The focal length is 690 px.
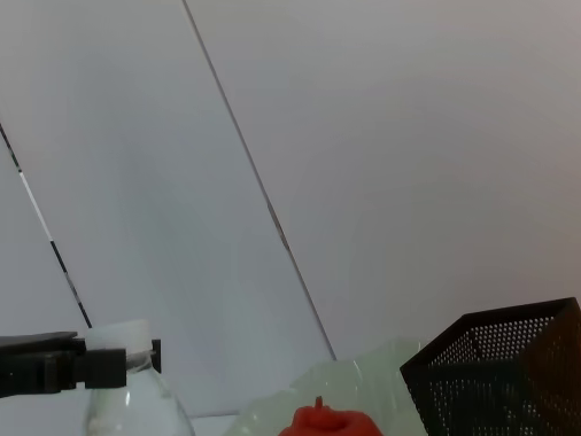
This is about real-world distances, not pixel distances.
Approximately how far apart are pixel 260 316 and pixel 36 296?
1.128 ft

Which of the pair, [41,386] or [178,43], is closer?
[41,386]

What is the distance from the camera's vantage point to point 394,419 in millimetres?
574

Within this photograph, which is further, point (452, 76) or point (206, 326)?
point (206, 326)

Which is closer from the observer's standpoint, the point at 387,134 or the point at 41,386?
the point at 41,386

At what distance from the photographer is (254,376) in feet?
2.52

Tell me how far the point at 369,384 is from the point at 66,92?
0.49m

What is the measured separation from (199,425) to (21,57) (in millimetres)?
492

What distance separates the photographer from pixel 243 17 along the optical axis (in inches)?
24.52

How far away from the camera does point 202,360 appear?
819 millimetres

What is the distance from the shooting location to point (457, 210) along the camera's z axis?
546 millimetres

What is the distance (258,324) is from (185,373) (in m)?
0.17

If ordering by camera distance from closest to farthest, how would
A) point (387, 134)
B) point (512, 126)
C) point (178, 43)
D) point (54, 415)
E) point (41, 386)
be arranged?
point (41, 386) < point (512, 126) < point (387, 134) < point (178, 43) < point (54, 415)

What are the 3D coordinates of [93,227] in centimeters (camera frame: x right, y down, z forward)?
(-24.6, 1.2, 87.5)

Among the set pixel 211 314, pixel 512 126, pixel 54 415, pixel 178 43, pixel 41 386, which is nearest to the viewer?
pixel 41 386

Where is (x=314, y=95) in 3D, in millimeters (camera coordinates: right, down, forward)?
(20, -106, 601)

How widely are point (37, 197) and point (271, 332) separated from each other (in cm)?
40.5

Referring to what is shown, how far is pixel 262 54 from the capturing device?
62.3 cm

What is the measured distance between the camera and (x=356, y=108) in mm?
577

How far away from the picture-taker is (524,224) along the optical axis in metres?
0.52

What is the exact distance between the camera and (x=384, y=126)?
56.6 cm

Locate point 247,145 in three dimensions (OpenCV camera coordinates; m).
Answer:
(-0.041, -0.070, 0.669)

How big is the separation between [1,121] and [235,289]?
16.60 inches
